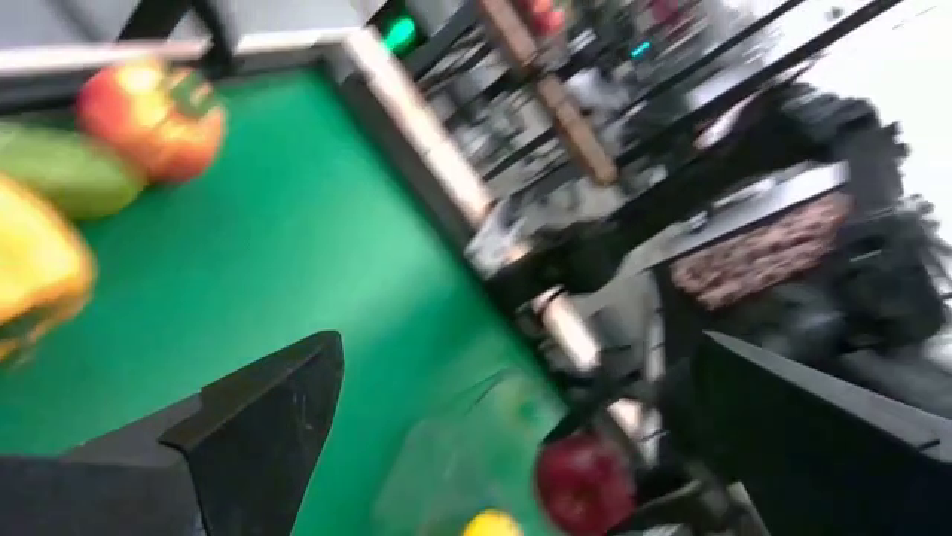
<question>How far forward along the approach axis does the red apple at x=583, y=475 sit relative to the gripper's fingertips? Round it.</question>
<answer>16cm</answer>
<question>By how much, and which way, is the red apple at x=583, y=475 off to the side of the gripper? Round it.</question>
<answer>right 6cm</answer>
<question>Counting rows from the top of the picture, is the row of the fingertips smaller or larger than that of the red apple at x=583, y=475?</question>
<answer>smaller</answer>
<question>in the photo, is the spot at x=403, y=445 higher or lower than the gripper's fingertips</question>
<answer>lower</answer>
